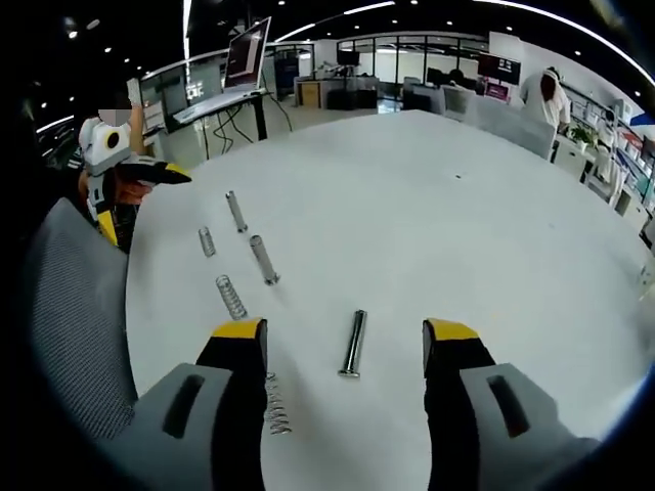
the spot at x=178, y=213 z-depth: 0.341 m
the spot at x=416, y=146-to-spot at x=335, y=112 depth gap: 3.006 m
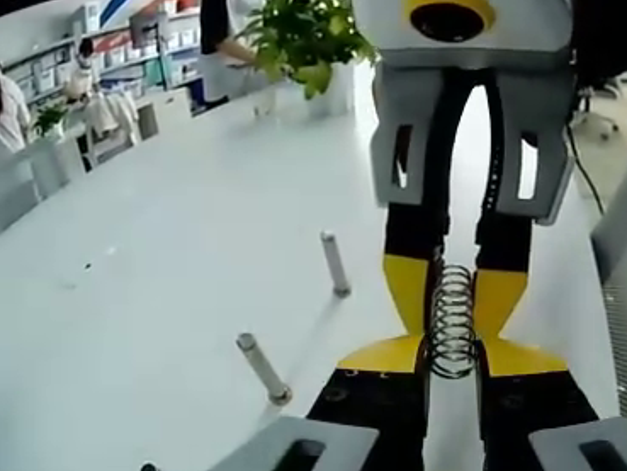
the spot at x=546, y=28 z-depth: 0.078 m
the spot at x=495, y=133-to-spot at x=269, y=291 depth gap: 0.197 m
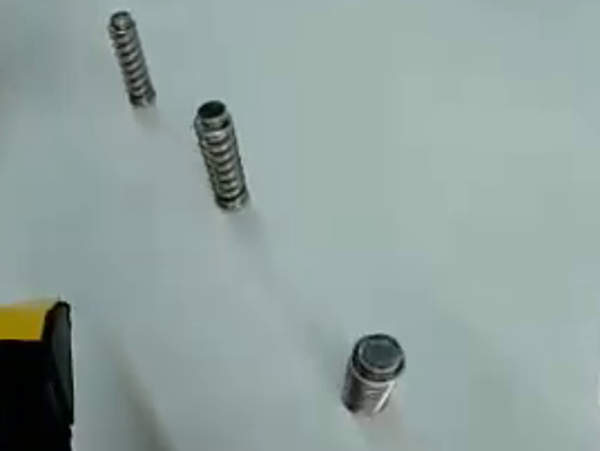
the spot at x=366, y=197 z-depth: 0.235 m
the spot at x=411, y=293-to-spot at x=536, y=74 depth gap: 0.101 m
